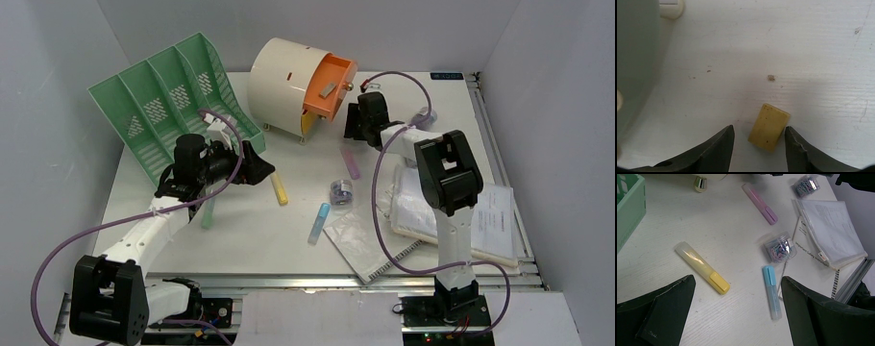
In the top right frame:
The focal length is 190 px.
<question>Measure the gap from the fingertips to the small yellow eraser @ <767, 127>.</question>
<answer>0.008 m</answer>
